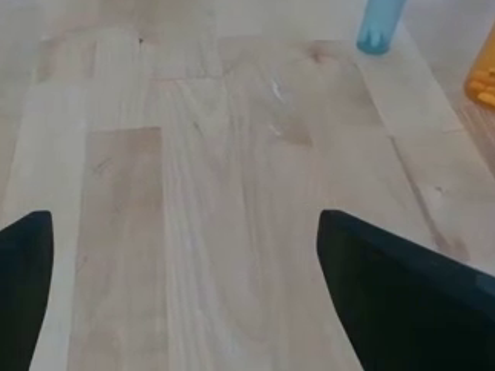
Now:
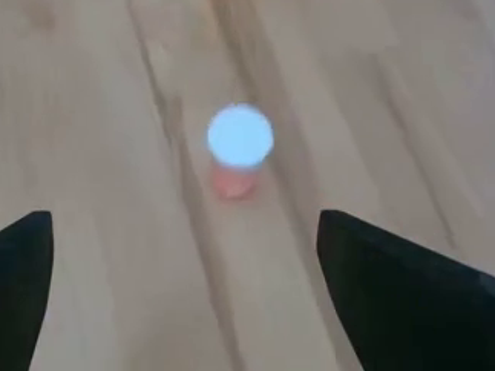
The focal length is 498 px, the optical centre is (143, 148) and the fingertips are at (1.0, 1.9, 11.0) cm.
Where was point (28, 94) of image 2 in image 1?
[286, 200]
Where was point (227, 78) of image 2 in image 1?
out of view
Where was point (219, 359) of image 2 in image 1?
out of view
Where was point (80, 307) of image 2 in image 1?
out of view
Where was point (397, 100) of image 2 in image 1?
out of view
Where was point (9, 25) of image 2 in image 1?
[264, 135]
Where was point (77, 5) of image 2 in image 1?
[335, 132]
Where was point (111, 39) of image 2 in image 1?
[376, 169]
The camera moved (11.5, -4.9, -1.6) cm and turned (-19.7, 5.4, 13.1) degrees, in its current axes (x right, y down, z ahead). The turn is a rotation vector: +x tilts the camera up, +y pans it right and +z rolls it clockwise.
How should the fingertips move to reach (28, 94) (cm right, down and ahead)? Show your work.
Match in image 1: (286, 200)
Lens distortion: small
Corrected for the turn = (286, 200) rotated by (19.7, -5.4, -13.1) degrees = (229, -1)
Parallax in x = 229 - 28 = 201 px
Pixels from centre = 229 - 143 = 86 px
Depth = (focal length × move right - pixels from centre × move ahead) / parallax = (498 × 11.5 - 86 × (-1.6)) / 201 = (5727 - (-137.6)) / 201 = 5864.6 / 201 = 29.2 cm
Right of the camera = (x - centre x) × depth / focal length = (28 - 143) × 29.2 / 498 = -6.7 cm
Down from the camera = (y - centre y) × depth / focal length = (94 - 148) × 29.2 / 498 = -3.2 cm
Offset = (right, down, depth) - fingertips = (-6.7, -3.2, 29.2) - (1.0, 1.9, 11.0) = (-7.7, -5.1, 18.2) cm
If I closed now, would that point be between the fingertips? no
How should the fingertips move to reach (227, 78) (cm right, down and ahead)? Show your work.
Match in image 1: out of view, so can't triangulate
Estimated depth ≈ 27.7 cm
Right of the camera = (x - centre x) × depth / focal length = (227 - 143) × 27.7 / 498 = 4.7 cm
Down from the camera = (y - centre y) × depth / focal length = (78 - 148) × 27.7 / 498 = -3.9 cm
Offset = (right, down, depth) - fingertips = (4.7, -3.9, 27.7) - (1.0, 1.9, 11.0) = (3.7, -5.8, 16.7) cm
If I closed now, would that point be between the fingertips? no
